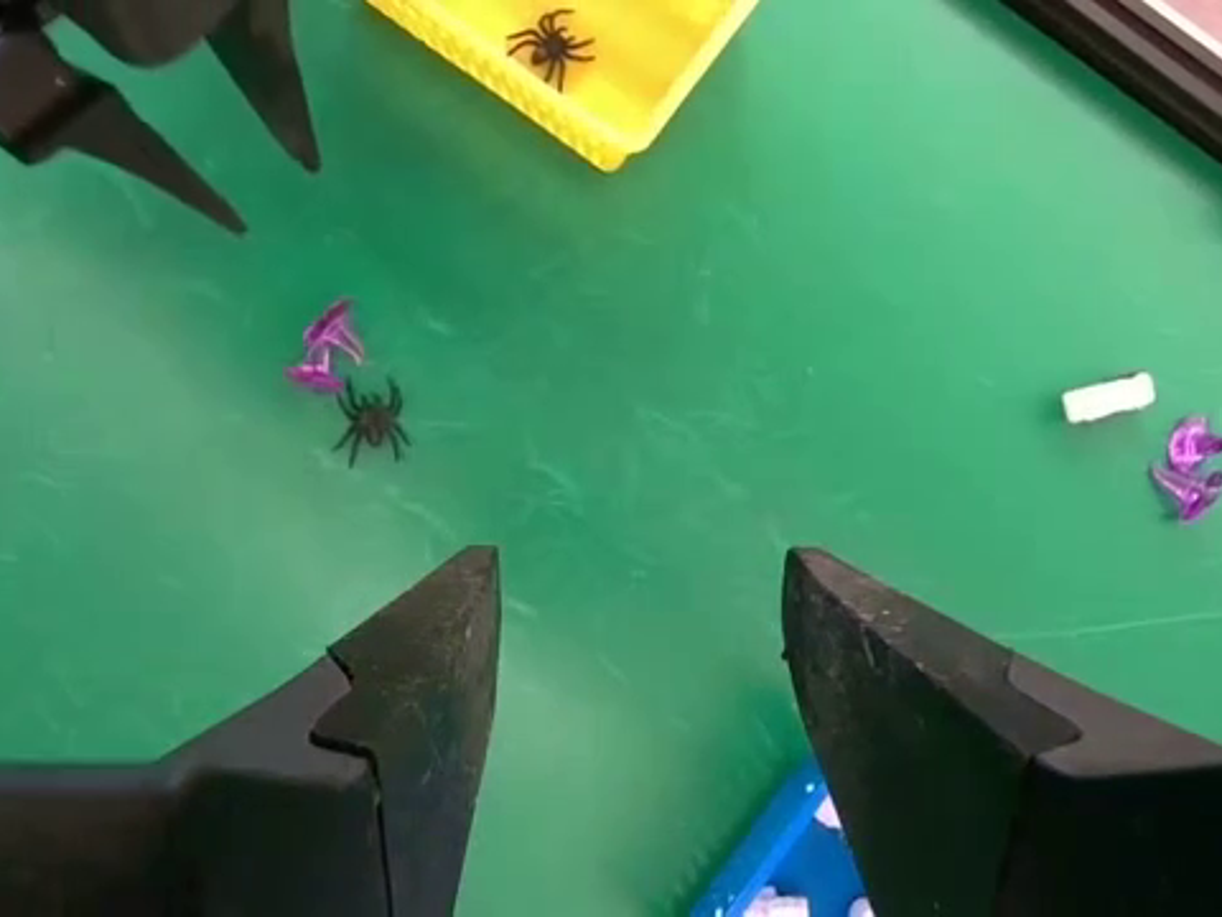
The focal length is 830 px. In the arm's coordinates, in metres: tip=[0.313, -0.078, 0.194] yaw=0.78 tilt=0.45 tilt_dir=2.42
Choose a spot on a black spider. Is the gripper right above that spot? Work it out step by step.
Black spider: pixel (551, 42)
Going straight down, the gripper lands at: (629, 551)
Error right in the picture: about -0.031 m
Error up in the picture: about 0.194 m
Picture right, in the arm's axes = (cos(yaw), sin(yaw)) = (cos(0.78), sin(0.78)) = (0.711, 0.703)
Picture up, in the arm's axes = (-sin(yaw), cos(yaw)) = (-0.703, 0.711)
Move = error right * picture right + error up * picture up = -0.031 * (0.711, 0.703) + 0.194 * (-0.703, 0.711) = (-0.158, 0.116) m
Goal = tip + move = (0.313, -0.078) + (-0.158, 0.116) = (0.155, 0.038) m
Length of the move = sqrt((-0.158)^2 + 0.116^2) = 0.196 m
Lined up (within 0.02 m)? 0.196 >= 0.02, so no
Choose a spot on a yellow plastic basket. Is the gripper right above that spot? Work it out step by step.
Yellow plastic basket: pixel (642, 80)
Going straight down, the gripper lands at: (629, 551)
Error right in the picture: about 0.005 m
Error up in the picture: about 0.179 m
Picture right, in the arm's axes = (cos(yaw), sin(yaw)) = (cos(0.78), sin(0.78)) = (0.711, 0.703)
Picture up, in the arm's axes = (-sin(yaw), cos(yaw)) = (-0.703, 0.711)
Move = error right * picture right + error up * picture up = 0.005 * (0.711, 0.703) + 0.179 * (-0.703, 0.711) = (-0.122, 0.131) m
Goal = tip + move = (0.313, -0.078) + (-0.122, 0.131) = (0.191, 0.053) m
Length of the move = sqrt((-0.122)^2 + 0.131^2) = 0.179 m
Lined up (within 0.02 m)? 0.179 >= 0.02, so no
